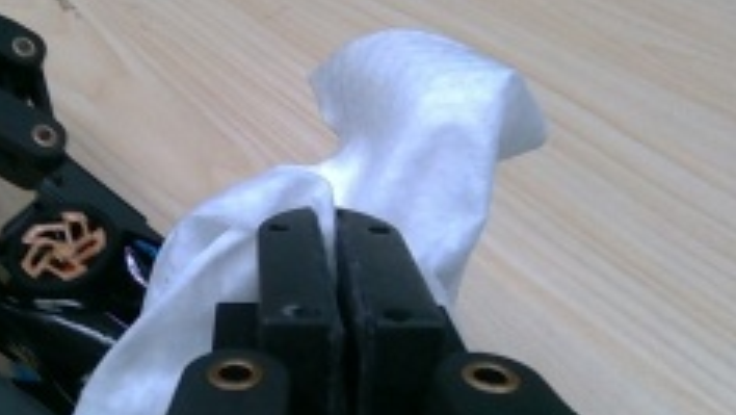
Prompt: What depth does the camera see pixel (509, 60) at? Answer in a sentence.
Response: From where the picture was taken, pixel (509, 60) is about 0.283 m away.

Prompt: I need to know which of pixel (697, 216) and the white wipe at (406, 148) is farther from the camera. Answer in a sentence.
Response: Of pixel (697, 216) and the white wipe at (406, 148), the more distant from the viewpoint is pixel (697, 216).

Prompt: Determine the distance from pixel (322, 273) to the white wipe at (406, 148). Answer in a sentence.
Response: The distance of pixel (322, 273) from the white wipe at (406, 148) is about 0.034 m.

